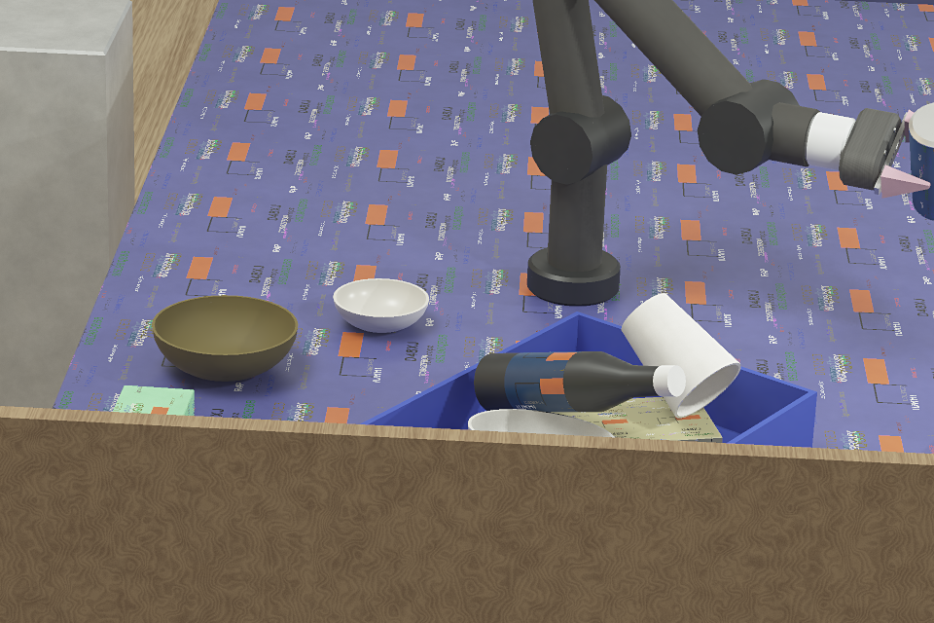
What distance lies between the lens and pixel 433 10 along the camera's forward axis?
4236 mm

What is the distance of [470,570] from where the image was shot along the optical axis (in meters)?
2.25

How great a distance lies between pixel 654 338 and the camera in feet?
9.40

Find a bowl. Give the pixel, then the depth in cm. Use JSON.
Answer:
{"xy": [225, 336], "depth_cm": 311.2}

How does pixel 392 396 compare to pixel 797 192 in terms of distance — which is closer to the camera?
pixel 392 396

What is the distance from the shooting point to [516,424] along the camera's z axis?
2829mm

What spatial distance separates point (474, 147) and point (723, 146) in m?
0.73

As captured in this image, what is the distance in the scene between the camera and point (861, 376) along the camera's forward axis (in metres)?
3.11

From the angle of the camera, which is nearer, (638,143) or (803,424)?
(803,424)

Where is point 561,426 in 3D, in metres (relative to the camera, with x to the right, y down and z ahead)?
(0.094, 0.115, 2.832)

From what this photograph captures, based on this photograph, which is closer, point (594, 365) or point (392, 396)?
point (594, 365)

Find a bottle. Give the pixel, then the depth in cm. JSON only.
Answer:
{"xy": [569, 382], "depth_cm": 278.8}

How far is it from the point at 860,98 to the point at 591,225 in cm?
83.5

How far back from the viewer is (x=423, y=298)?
319.0 centimetres

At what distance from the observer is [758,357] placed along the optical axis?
3.14 m

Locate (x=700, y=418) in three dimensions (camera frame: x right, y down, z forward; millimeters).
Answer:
(238, 108, 2897)

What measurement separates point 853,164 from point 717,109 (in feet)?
0.52

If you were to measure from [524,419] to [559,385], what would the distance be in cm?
6.0

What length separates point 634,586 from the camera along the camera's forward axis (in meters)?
2.25
